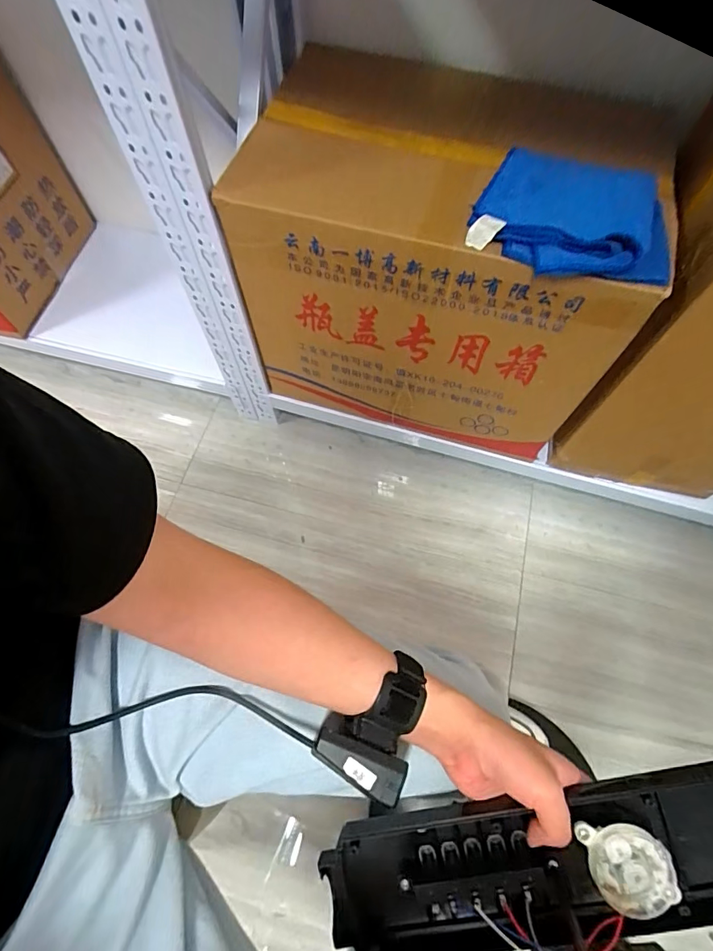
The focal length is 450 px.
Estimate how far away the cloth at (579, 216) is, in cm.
53.2
